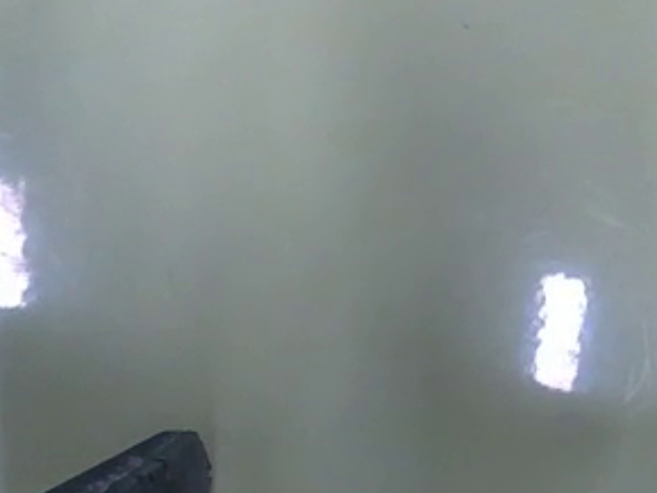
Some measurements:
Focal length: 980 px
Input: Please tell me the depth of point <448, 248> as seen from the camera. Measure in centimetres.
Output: 15.9 centimetres
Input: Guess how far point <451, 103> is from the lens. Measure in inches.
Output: 6.3 inches
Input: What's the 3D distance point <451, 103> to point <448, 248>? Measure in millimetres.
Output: 23 millimetres
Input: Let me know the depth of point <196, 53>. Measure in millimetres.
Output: 157 millimetres
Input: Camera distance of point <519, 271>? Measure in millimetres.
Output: 160 millimetres
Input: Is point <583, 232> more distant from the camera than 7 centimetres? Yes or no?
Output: yes
